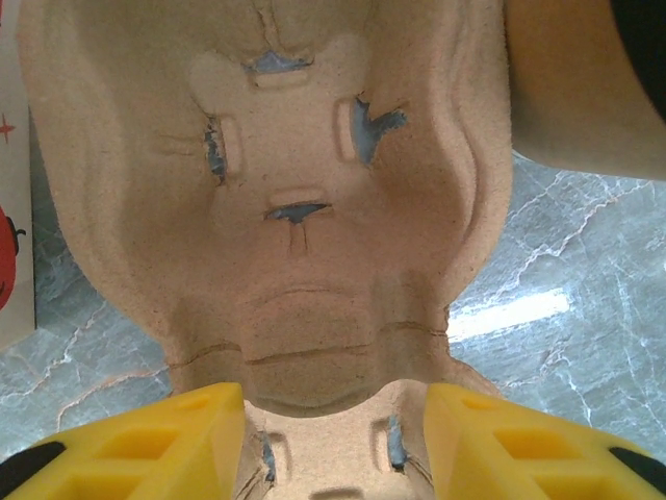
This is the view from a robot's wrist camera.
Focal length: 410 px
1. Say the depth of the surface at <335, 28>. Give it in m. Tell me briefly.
The estimated depth of the surface at <335, 28> from the camera is 0.126 metres.
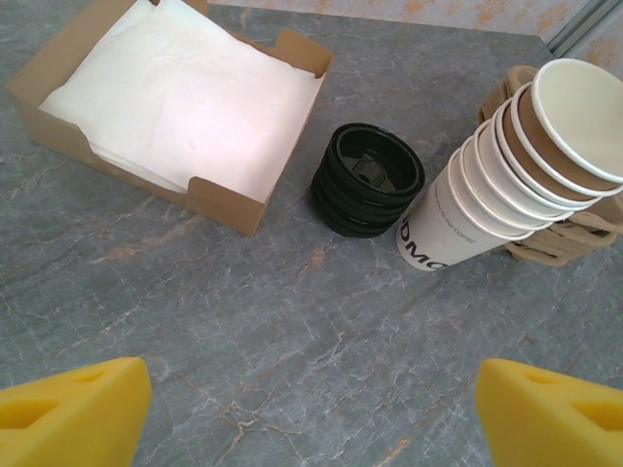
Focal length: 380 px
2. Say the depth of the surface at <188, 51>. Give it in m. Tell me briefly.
The estimated depth of the surface at <188, 51> from the camera is 0.385 metres.
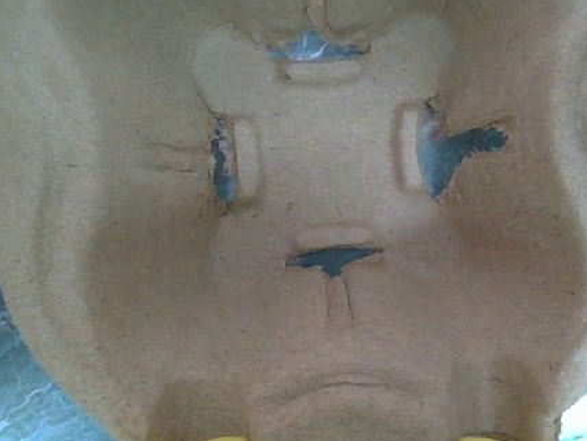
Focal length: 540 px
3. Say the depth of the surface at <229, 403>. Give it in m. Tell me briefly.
The estimated depth of the surface at <229, 403> from the camera is 0.089 metres.
